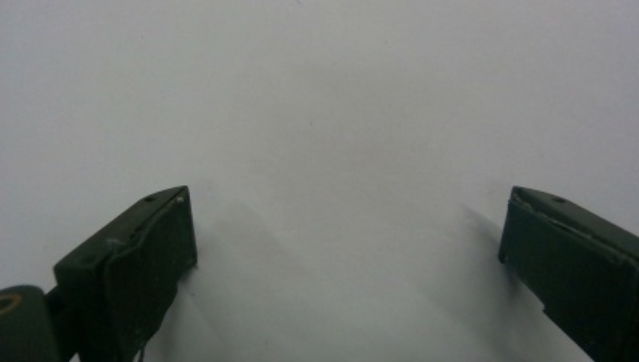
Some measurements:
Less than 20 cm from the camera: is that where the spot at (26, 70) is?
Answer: yep
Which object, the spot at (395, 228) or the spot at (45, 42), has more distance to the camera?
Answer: the spot at (45, 42)
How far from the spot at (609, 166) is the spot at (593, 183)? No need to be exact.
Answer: 1 cm
